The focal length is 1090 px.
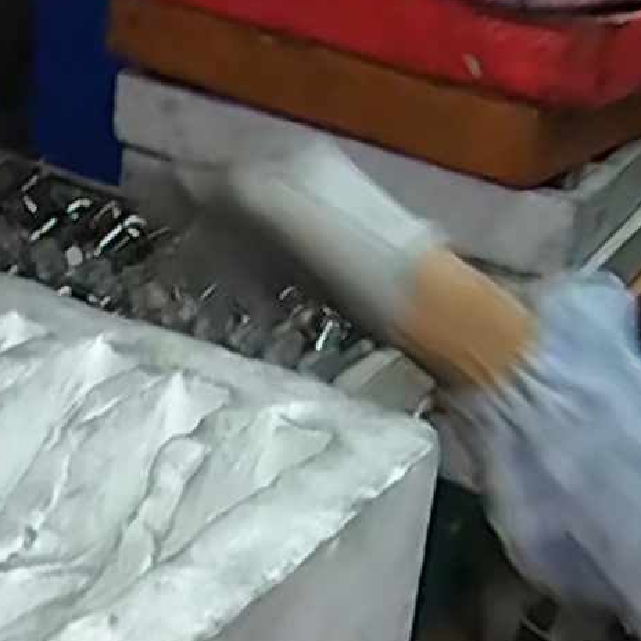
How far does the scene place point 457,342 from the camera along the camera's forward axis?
454 mm

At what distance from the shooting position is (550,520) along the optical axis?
46.2 centimetres

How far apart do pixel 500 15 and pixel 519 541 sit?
59.1 cm

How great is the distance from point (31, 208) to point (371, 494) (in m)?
0.870

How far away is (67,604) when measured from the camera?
26.1 centimetres

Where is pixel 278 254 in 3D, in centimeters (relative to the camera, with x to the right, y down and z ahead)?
(-1.8, -2.8, 46.9)

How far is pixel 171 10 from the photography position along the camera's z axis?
1197 mm

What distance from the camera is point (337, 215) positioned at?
0.448 meters

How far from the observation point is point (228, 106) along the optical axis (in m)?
1.196

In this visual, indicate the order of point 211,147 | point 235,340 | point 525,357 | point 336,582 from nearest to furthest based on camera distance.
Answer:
1. point 336,582
2. point 525,357
3. point 235,340
4. point 211,147

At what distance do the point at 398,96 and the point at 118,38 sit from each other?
379 millimetres

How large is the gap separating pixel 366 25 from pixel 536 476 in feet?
2.275

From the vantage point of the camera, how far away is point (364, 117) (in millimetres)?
1117

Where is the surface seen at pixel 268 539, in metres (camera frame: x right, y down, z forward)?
(-0.012, 0.048, 0.244)

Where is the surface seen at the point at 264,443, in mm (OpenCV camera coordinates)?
(-16, 34, 308)

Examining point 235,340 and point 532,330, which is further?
point 235,340

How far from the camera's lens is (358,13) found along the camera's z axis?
1.047 metres

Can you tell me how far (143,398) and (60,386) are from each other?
0.037 metres

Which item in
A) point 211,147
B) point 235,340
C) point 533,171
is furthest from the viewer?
point 211,147

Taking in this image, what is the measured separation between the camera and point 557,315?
44.8 centimetres

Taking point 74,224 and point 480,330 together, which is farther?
point 74,224

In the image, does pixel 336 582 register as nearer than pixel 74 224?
Yes

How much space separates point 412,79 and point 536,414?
2.210ft
